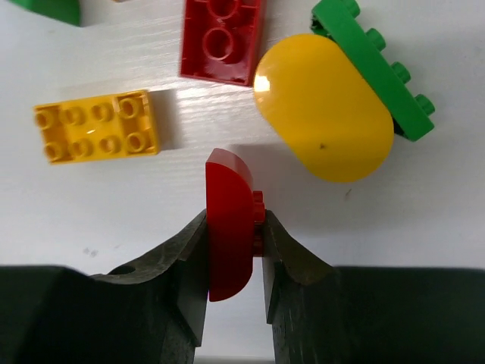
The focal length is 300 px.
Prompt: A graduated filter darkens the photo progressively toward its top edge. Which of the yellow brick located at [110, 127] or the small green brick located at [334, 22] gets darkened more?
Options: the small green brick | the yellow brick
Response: the small green brick

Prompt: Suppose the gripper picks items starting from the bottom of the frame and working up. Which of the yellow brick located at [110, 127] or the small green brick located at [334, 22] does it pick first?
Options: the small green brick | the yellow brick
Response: the yellow brick

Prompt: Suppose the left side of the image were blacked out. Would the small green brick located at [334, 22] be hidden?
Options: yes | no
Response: no

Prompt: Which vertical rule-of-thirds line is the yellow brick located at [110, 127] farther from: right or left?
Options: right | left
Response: right

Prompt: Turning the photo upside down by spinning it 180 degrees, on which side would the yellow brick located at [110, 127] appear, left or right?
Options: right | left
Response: right

